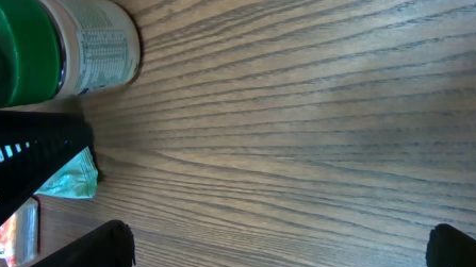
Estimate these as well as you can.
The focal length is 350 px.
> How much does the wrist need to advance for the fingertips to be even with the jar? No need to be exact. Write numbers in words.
Eleven centimetres.
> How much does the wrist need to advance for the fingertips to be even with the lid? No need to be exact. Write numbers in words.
Ten centimetres.
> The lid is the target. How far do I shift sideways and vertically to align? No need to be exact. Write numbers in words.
Left by fourteen centimetres / up by three centimetres.
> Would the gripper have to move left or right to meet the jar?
Left.
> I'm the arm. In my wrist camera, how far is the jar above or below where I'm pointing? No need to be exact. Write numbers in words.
Up by three centimetres.
